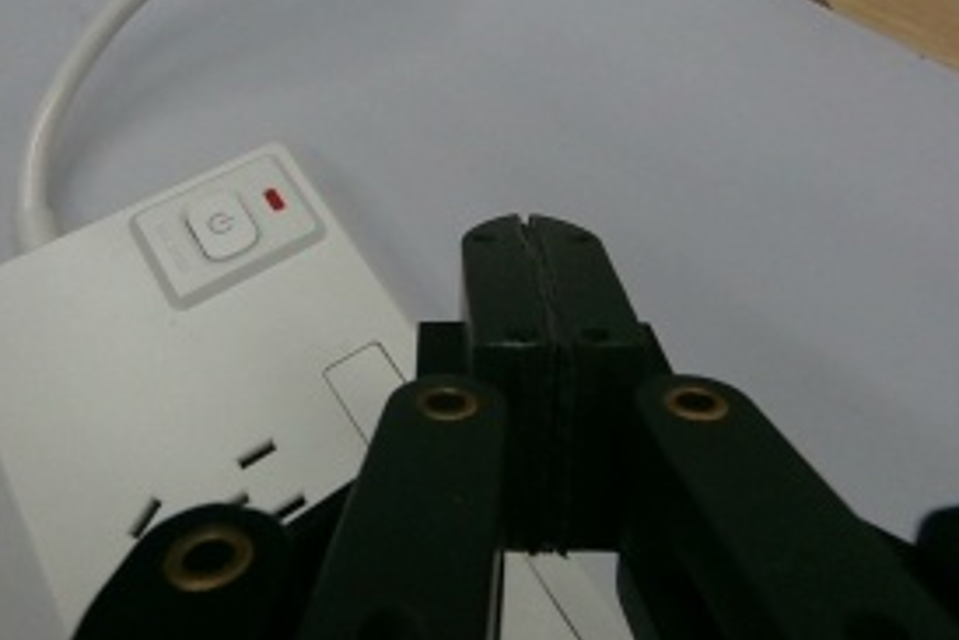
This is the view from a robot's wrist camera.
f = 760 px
viewer distance to the power button at x=218, y=222: 18 cm
